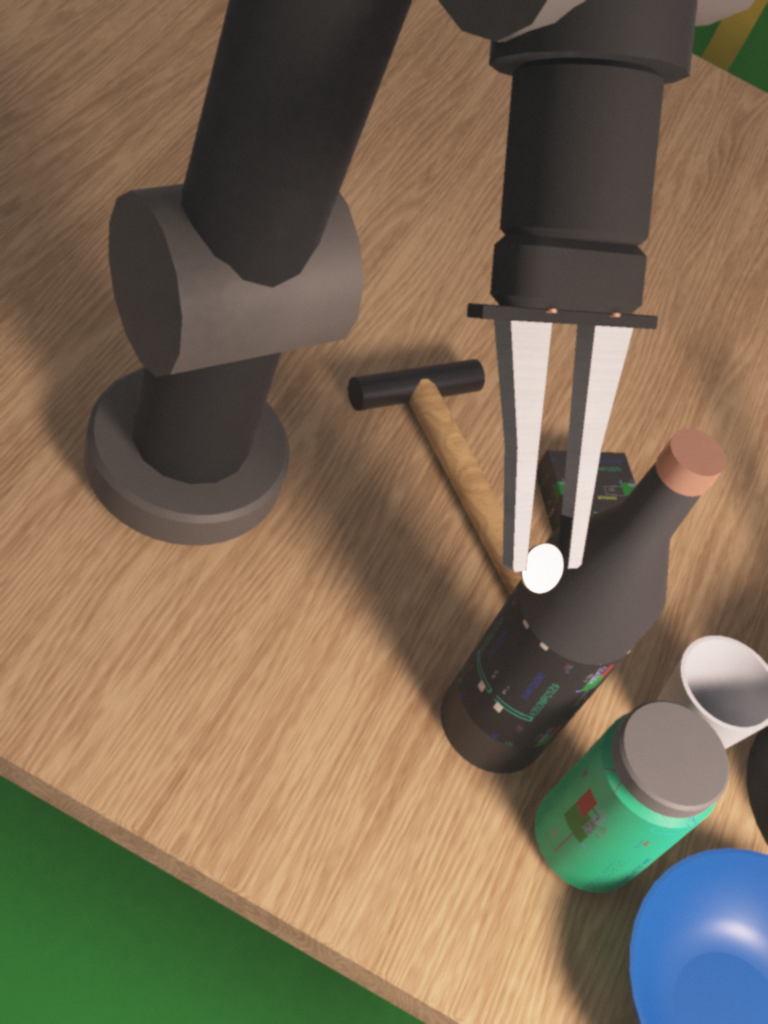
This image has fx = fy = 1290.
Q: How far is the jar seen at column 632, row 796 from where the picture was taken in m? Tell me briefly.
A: Depth: 0.736 m.
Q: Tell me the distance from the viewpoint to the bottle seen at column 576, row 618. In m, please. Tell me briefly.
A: 0.711 m or so.
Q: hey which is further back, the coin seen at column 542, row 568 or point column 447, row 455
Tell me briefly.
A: Point column 447, row 455, it's more distant.
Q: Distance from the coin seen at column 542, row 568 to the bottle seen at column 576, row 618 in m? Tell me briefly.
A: approx 0.144 m
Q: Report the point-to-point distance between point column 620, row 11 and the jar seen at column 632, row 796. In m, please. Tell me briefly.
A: 0.430 m or so.
